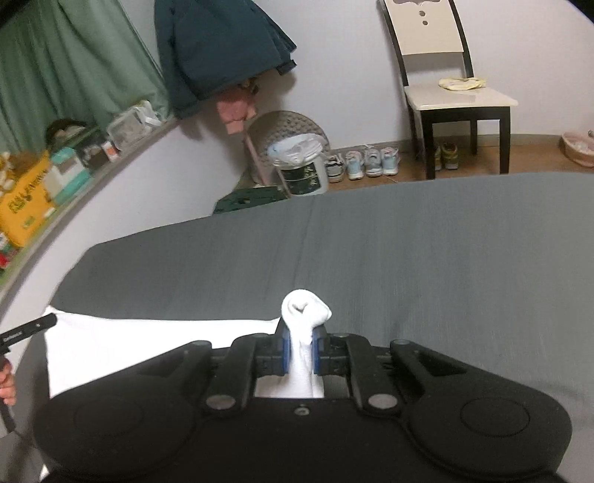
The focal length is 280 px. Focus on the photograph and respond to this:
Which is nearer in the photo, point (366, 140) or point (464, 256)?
point (464, 256)

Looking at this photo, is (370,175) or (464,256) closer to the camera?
(464,256)

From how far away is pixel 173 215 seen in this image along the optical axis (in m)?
1.112

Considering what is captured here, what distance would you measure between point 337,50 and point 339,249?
4.659 ft

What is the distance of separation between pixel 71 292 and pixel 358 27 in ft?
5.509

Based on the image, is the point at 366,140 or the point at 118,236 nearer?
the point at 118,236

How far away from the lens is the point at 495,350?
174 mm

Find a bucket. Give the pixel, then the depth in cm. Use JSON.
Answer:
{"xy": [303, 169], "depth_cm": 124.1}

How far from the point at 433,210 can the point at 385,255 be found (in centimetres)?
9.0

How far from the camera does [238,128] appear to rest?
3.808 ft

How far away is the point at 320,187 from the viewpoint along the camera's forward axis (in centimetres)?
132.9

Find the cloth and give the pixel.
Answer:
[149, 347]

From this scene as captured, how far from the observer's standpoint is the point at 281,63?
103.6 cm

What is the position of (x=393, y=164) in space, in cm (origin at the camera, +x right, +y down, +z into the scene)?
(46.9, -49.8, 129.8)

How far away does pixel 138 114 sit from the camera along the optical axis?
0.948 m

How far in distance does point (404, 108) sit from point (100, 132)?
5.514 feet

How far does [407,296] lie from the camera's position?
9.50 inches

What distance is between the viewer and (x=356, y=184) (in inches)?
54.58

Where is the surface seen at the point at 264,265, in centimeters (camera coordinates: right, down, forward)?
(-4.5, 0.5, 33.7)
